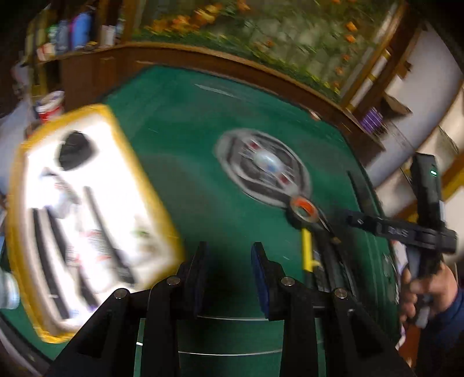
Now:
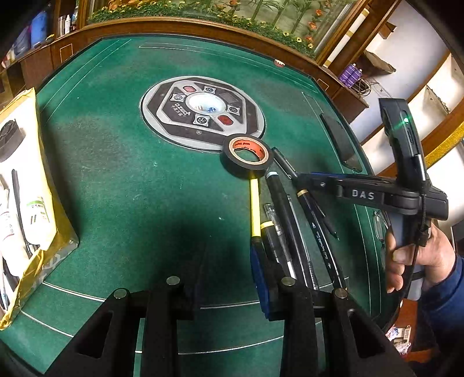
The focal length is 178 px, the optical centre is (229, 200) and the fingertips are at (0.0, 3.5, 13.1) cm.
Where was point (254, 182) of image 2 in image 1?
[306, 233]
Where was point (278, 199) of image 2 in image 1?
[321, 245]
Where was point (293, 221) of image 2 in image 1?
[329, 261]
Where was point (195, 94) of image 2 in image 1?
[261, 153]
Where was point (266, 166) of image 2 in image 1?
[314, 221]
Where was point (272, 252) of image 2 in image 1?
[316, 282]
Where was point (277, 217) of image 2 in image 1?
[320, 257]
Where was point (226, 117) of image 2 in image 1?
[285, 177]
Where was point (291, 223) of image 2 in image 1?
[328, 263]
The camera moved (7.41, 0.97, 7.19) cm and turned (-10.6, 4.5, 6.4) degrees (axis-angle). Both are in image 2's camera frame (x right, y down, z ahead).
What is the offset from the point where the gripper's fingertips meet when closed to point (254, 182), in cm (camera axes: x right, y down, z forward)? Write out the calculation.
Match in image 1: (306, 233)
Lens distortion: too large to triangulate
Estimated depth ~ 19.6 cm
Right of the camera = (x - centre x) * depth / focal length = (254 - 229) * 19.6 / 178 = 2.8 cm
Down from the camera = (y - centre y) * depth / focal length = (182 - 200) * 19.6 / 178 = -2.0 cm
Offset = (right, down, depth) - fingertips = (2.8, -2.0, 19.6) - (0.0, 3.5, 13.1) = (2.8, -5.5, 6.5) cm
Would the fingertips close on that exact spot? no
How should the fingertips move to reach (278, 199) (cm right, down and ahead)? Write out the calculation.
Match in image 1: (321, 245)
Lens distortion: too large to triangulate
Estimated depth ~ 19.5 cm
Right of the camera ~ 5.5 cm
Down from the camera ~ 0.0 cm
Offset = (right, down, depth) - fingertips = (5.5, 0.0, 19.5) - (0.0, 3.5, 13.1) = (5.5, -3.5, 6.4) cm
Would the fingertips close on that exact spot? no
